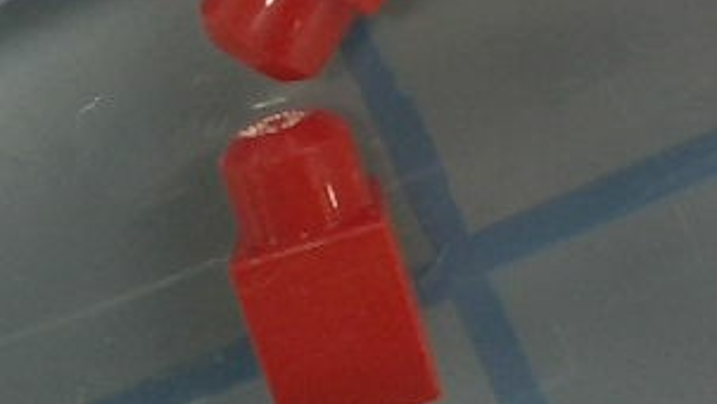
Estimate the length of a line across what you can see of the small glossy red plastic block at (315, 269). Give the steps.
Actual size ≈ 3.1 cm
Edge pixels: (238, 296), (396, 243)
Apparent size = √((396 - 238)² + (296 - 243)²) = 167 px
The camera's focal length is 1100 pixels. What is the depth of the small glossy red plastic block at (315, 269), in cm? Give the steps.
Distance from the camera = focal length · actual size / apparent size = 1100 · 3.1 / 167 = 20.4 cm
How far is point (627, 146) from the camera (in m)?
0.234
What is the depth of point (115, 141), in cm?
23.6
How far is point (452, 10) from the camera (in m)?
0.230
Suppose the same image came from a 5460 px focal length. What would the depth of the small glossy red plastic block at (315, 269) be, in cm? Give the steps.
Distance from the camera = focal length · actual size / apparent size = 5460 · 3.1 / 167 = 101.4 cm
